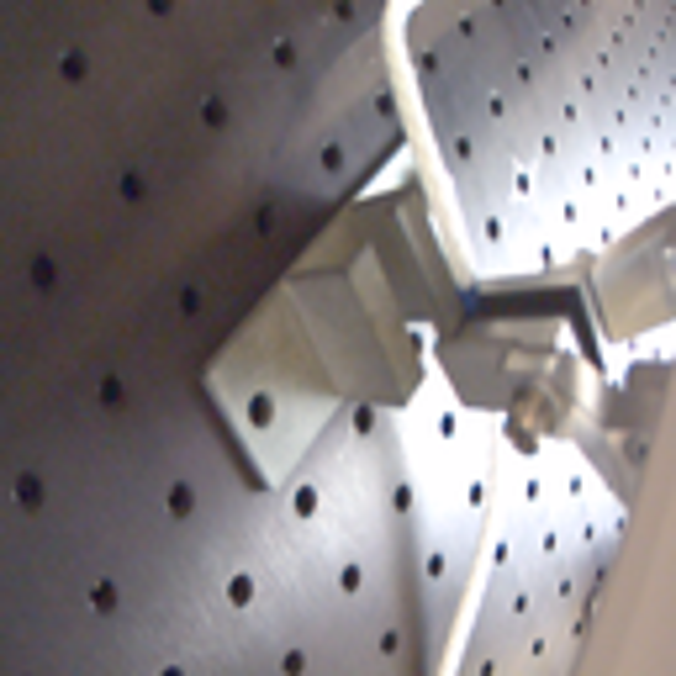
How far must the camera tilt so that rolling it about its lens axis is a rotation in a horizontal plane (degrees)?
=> 36
